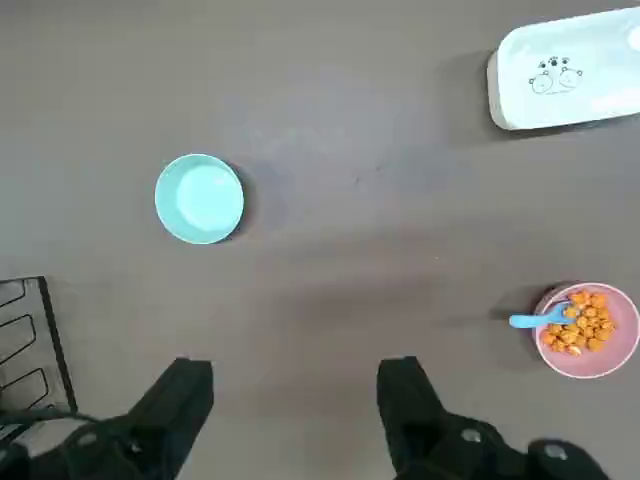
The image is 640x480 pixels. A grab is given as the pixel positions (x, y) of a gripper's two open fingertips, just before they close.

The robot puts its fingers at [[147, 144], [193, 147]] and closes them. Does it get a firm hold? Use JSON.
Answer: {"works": false, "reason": "finger_hits_object"}

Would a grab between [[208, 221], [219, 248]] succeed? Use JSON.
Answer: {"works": true}

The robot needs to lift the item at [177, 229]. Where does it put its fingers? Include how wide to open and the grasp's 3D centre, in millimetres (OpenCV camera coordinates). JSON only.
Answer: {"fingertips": [[195, 148], [199, 172]], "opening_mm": 32, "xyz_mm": [-174, -116, 537]}

